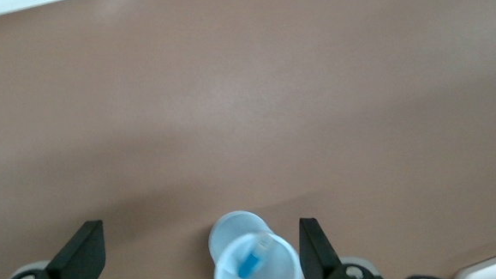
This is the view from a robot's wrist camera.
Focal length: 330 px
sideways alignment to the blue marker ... right by 4.8 centimetres
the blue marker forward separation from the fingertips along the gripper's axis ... 21.8 centimetres
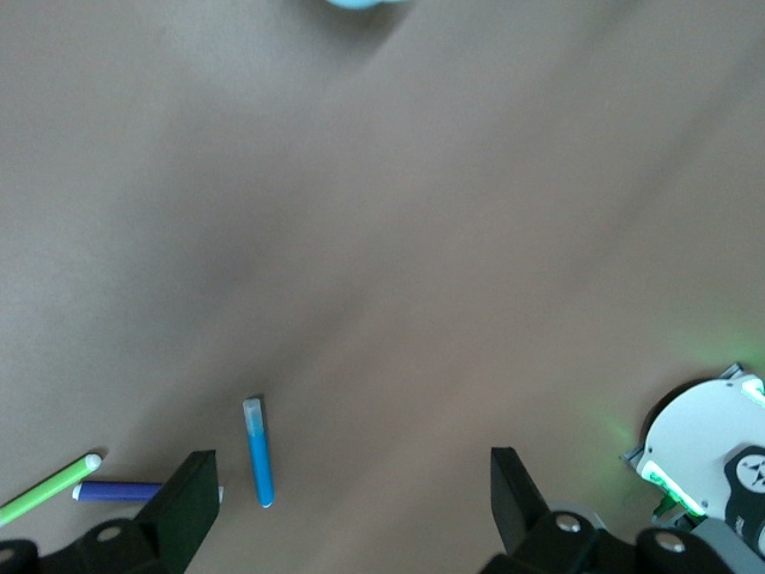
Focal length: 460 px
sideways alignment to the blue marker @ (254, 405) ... left by 10.9 centimetres
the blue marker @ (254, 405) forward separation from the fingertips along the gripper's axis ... 26.1 centimetres
